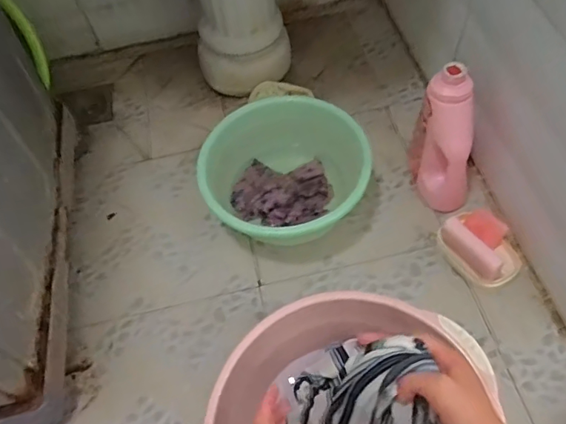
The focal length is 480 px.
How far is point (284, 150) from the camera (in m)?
0.710
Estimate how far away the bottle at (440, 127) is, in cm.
73.4
